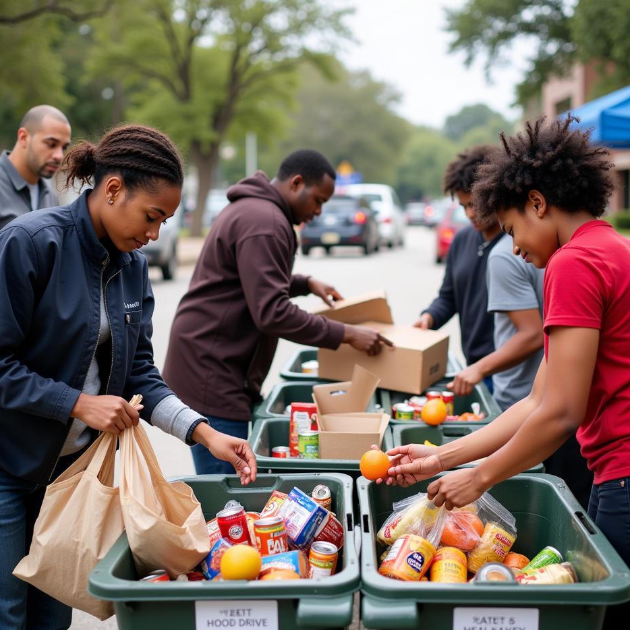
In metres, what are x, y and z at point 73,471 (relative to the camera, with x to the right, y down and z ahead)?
(-0.67, 0.43, 2.23)

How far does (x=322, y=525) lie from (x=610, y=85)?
2032cm

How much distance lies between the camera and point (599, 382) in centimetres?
207

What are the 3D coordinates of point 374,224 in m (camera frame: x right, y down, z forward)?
(1.64, -2.53, 22.70)

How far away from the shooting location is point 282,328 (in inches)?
136

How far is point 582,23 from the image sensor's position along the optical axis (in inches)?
761

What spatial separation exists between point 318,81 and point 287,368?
238 ft

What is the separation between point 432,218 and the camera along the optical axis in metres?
45.2

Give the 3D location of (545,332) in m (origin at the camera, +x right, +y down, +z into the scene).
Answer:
(0.58, 0.04, 2.04)

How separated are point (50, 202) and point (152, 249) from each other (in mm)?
10876

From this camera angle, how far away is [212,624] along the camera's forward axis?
1833 mm

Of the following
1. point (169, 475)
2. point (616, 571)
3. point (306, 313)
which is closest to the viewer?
point (616, 571)

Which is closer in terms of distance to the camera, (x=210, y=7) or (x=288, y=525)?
(x=288, y=525)

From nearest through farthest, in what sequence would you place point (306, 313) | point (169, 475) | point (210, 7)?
point (306, 313)
point (169, 475)
point (210, 7)

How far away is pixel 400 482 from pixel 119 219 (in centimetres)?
113

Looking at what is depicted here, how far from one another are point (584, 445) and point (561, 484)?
14.6 inches

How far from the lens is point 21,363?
2.16 meters

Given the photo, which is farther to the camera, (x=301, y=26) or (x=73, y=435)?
(x=301, y=26)

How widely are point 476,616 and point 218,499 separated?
3.37 feet

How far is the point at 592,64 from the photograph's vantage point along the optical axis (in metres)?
28.1

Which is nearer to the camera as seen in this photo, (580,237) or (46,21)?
(580,237)

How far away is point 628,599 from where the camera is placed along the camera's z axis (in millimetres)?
1762

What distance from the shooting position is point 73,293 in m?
2.20
